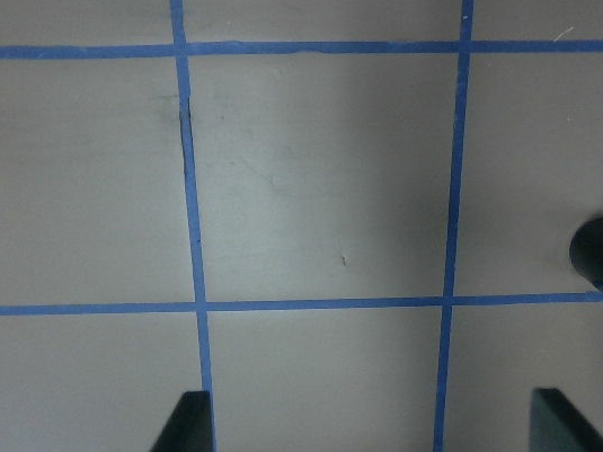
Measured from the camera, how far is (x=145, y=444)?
0.561m

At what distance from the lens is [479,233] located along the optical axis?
1.594 feet

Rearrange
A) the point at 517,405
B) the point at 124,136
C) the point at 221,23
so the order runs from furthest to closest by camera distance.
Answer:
the point at 517,405 → the point at 124,136 → the point at 221,23

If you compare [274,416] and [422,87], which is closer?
[422,87]

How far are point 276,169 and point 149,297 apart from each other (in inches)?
6.89

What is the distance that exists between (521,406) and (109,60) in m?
0.523

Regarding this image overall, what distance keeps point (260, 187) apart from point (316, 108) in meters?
0.087

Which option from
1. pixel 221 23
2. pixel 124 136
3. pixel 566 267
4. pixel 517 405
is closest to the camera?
pixel 221 23

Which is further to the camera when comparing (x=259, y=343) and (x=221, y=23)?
(x=259, y=343)

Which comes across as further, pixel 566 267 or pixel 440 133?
pixel 566 267

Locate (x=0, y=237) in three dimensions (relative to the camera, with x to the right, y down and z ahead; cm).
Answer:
(-27.4, 1.0, 49.0)

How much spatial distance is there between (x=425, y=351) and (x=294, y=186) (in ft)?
0.706

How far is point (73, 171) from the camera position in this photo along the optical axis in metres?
0.471

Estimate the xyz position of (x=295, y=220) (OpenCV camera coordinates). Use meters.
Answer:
(-0.005, -0.005, 0.483)

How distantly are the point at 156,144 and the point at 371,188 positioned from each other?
195 millimetres

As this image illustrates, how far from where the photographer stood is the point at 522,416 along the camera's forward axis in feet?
1.800

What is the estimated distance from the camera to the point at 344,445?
56.1 cm

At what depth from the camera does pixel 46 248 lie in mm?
493

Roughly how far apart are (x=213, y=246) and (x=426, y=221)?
20.0cm

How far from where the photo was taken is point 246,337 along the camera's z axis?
0.521m

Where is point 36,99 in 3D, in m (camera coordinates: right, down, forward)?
(-0.225, -0.108, 0.451)

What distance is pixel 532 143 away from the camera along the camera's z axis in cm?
45.9

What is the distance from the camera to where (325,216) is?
0.482 metres
